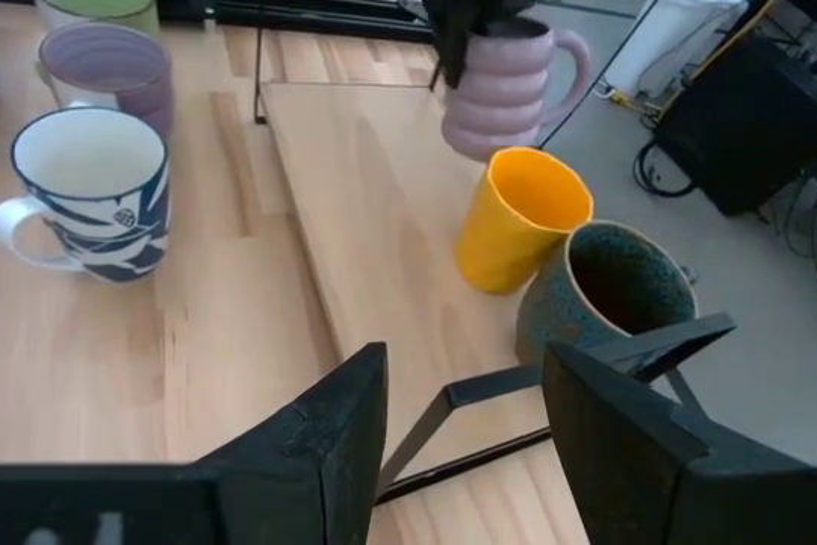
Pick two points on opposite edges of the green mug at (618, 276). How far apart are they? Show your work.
Real size ≈ 11.2 cm
Edge pixels: (521, 306), (672, 261)
Size in the image = sqrt((672 - 521)^2 + (306 - 261)^2) = 158 px
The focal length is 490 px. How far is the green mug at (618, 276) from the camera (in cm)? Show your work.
Distance = focal length * real size / size in the image = 490 * 11.2 / 158 = 34.7 cm
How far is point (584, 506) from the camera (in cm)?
8.7
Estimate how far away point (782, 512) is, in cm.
4.5
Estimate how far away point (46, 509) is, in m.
0.035
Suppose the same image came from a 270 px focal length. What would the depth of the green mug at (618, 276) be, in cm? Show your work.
Distance = focal length * real size / size in the image = 270 * 11.2 / 158 = 19.1 cm
